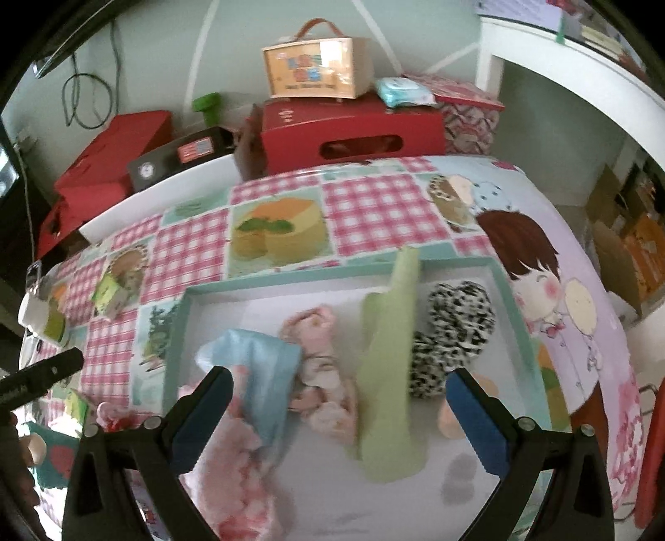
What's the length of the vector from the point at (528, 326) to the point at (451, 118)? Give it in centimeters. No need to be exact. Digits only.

45

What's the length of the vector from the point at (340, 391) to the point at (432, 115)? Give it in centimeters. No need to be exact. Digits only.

47

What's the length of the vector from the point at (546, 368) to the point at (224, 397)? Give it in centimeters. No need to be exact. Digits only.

24

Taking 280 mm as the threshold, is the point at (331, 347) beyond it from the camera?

No.

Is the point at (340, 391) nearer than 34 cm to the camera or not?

Yes.

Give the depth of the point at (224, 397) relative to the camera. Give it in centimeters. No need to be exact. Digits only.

9

